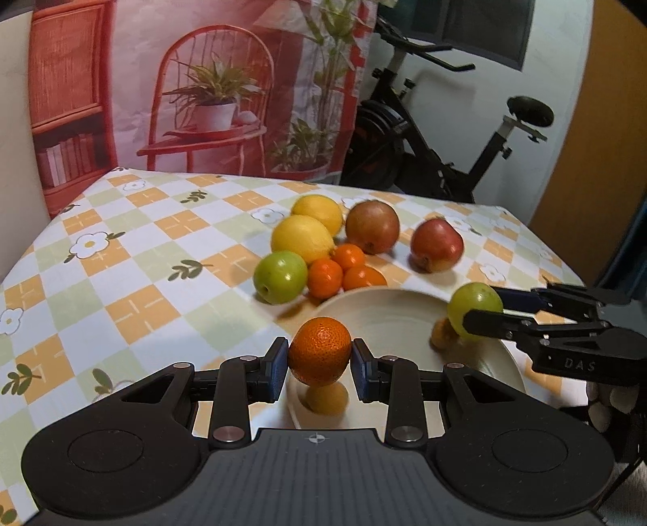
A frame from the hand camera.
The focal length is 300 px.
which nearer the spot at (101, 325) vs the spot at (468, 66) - the spot at (101, 325)
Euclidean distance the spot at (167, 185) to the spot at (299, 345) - 16.4 inches
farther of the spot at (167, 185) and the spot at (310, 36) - the spot at (310, 36)
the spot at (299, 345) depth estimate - 5.7 inches
